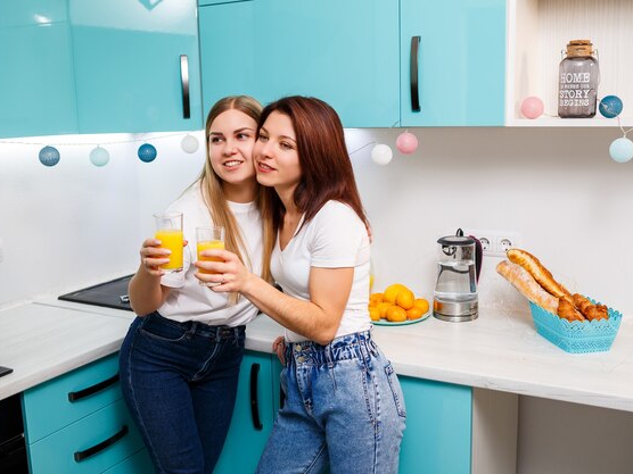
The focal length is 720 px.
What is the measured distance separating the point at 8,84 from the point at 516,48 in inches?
55.2

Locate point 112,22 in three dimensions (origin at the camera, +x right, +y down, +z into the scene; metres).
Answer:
(-0.64, -0.67, 2.25)

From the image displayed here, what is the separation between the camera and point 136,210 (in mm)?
2892

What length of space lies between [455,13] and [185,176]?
4.29 feet

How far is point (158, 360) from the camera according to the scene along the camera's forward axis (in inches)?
74.1

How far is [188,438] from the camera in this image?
193 cm

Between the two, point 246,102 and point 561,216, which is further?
point 561,216

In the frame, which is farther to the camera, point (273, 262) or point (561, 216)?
point (561, 216)

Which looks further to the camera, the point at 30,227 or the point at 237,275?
the point at 30,227

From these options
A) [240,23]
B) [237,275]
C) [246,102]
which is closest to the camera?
[237,275]

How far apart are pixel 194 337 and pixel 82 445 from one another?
0.46m

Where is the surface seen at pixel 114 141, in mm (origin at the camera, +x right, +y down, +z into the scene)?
(-768, -364, 2750)

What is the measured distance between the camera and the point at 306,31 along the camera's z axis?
208 cm

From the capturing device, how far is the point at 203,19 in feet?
7.37

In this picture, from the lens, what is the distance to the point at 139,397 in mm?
1888

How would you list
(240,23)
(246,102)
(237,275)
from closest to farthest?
(237,275) < (246,102) < (240,23)

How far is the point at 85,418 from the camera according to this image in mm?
2000

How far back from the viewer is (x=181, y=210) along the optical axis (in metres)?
1.83

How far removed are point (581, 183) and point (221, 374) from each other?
120 cm

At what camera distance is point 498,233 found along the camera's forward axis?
7.47ft

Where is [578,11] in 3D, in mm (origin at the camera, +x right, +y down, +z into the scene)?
(756, -649, 2065)

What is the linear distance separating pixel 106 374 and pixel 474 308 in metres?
1.10

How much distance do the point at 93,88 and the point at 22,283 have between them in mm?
710
